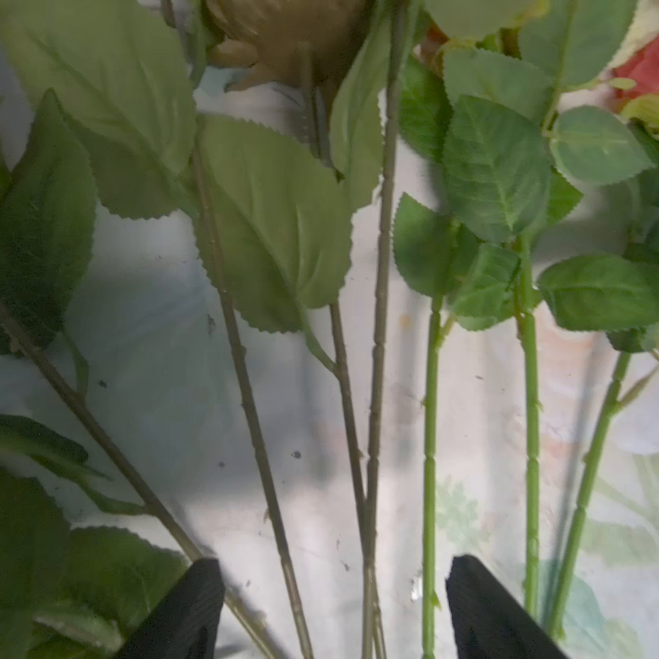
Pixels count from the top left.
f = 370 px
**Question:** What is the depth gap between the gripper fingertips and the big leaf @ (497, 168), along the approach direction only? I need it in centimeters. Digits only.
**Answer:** 10.2

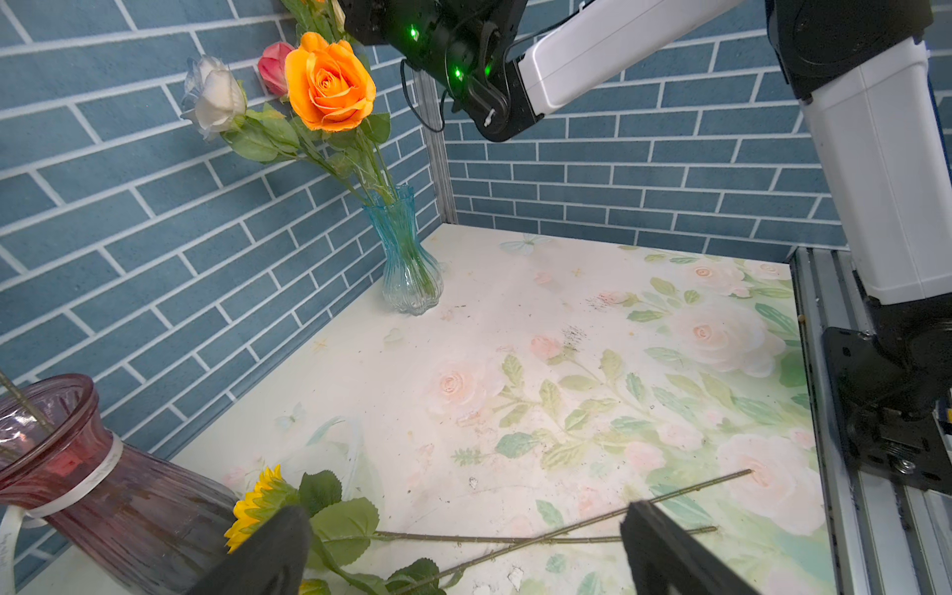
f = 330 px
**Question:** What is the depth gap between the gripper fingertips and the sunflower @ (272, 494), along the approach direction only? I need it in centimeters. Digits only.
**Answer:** 16.4

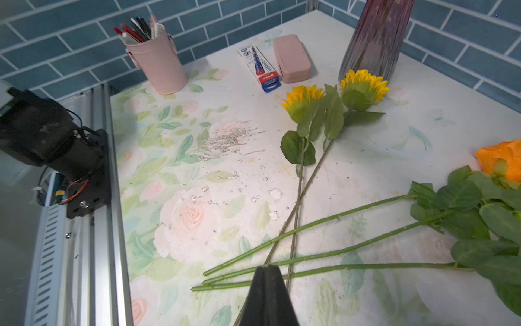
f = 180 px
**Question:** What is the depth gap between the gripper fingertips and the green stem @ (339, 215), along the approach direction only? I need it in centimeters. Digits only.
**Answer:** 14.9

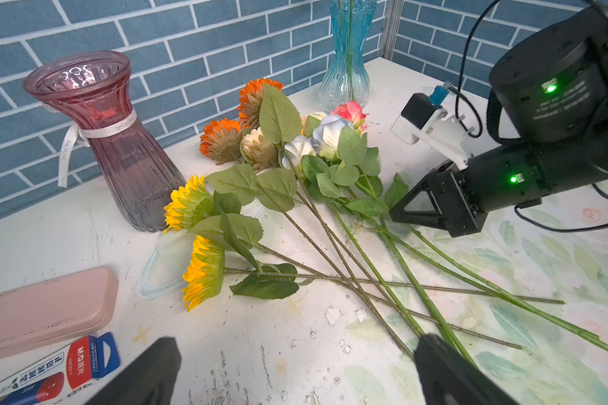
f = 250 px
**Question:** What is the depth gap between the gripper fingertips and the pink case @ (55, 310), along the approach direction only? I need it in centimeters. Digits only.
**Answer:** 14.4

